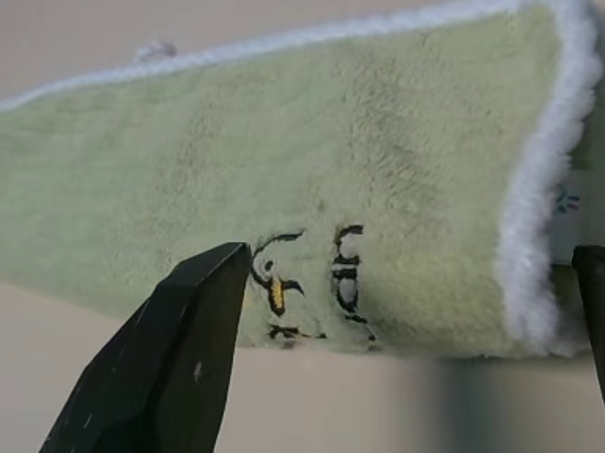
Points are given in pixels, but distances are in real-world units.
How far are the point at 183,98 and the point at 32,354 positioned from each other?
4.73 inches

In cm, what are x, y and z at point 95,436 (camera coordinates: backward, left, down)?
(-7.4, 2.4, 2.4)

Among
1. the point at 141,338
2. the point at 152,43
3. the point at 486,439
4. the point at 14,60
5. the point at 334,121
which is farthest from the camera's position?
the point at 14,60

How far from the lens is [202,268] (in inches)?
4.36

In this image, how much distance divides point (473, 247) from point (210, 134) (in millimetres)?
133

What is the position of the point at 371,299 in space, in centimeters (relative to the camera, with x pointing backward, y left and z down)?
(-14.1, -1.6, 1.7)

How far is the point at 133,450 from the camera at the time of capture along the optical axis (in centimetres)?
7.8

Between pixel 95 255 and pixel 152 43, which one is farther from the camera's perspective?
pixel 152 43

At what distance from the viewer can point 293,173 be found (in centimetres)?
18.5

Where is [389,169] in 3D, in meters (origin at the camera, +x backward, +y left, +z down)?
(-0.159, -0.023, -0.015)

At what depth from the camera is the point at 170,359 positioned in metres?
0.087

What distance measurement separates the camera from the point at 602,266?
10.6cm

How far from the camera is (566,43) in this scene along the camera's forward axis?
5.61 inches

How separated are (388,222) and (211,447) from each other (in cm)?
6.8

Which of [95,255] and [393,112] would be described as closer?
[393,112]

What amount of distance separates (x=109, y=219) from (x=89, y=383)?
0.171m

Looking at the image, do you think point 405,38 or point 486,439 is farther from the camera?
point 405,38

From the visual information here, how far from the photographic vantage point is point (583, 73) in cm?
13.4

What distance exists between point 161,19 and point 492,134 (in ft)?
0.922

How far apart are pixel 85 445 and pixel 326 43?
0.168 m

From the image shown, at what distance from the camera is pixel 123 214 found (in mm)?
241

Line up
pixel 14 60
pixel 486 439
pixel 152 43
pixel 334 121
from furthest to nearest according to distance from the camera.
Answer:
pixel 14 60 > pixel 152 43 > pixel 334 121 > pixel 486 439

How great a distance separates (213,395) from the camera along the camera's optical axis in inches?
4.08
